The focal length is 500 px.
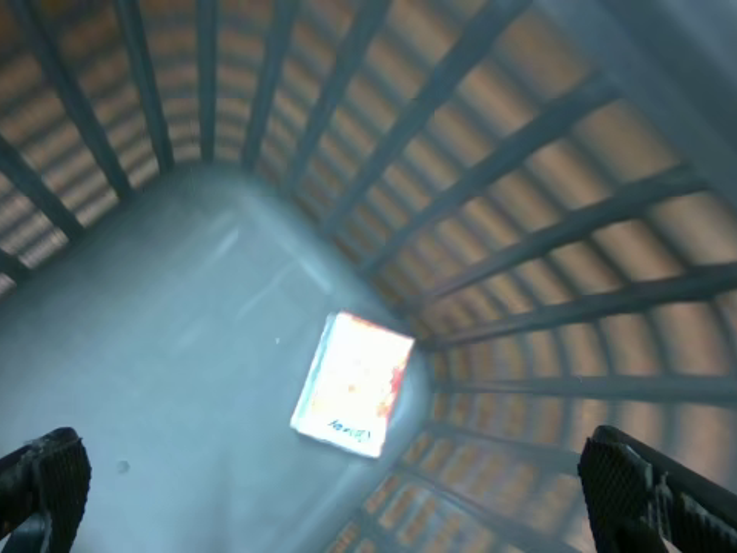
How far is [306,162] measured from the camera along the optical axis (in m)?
0.278

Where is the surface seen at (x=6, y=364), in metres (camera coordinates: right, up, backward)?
(-0.205, -0.050, -0.267)

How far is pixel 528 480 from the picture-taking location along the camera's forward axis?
0.218 metres

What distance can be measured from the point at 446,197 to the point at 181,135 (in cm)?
16.4

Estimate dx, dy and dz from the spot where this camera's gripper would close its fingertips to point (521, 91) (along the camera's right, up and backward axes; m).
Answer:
(0.054, 0.092, -0.064)

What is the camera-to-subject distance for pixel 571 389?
0.219 meters

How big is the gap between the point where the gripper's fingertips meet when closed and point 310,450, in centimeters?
22.3

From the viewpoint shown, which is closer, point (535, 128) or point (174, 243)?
point (535, 128)

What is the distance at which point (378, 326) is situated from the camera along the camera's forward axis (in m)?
0.326

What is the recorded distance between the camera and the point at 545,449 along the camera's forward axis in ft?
0.721

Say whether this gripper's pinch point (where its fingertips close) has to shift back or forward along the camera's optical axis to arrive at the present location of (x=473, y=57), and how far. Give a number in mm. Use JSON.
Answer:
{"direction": "forward", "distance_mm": 66}

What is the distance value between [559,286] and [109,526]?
265 mm

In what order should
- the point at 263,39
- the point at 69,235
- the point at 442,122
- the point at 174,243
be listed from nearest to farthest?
the point at 442,122 < the point at 263,39 < the point at 69,235 < the point at 174,243

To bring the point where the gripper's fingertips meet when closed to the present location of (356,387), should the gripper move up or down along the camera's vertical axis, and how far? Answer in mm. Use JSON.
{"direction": "down", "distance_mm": 33}

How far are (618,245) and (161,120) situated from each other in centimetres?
22.7

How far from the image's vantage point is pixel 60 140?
214mm

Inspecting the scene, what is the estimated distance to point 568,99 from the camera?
14.9cm

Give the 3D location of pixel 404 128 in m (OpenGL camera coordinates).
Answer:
(0.015, 0.061, -0.206)

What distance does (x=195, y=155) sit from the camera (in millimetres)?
310

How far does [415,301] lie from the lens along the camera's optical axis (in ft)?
0.990

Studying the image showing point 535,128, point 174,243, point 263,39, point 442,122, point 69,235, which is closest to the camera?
point 535,128

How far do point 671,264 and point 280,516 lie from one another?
0.246 metres

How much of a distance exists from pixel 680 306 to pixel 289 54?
0.182 meters

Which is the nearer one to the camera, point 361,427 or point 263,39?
point 263,39

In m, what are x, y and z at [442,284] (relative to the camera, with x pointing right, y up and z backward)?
(0.039, -0.004, -0.268)

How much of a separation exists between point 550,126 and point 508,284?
0.086 metres

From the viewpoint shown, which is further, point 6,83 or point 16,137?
point 16,137
